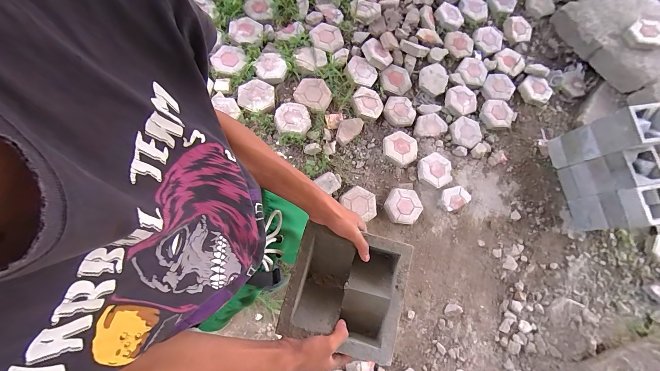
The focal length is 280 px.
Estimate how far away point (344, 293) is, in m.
0.47
